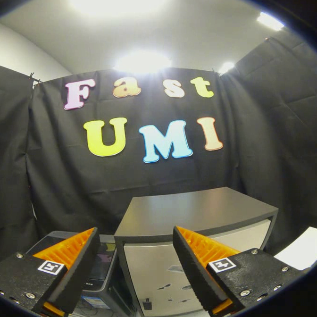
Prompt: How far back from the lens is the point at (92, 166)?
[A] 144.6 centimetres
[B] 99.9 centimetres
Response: B

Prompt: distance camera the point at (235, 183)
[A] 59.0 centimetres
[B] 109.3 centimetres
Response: B

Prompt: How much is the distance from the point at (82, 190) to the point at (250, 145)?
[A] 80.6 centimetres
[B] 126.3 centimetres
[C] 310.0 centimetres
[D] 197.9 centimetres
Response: B

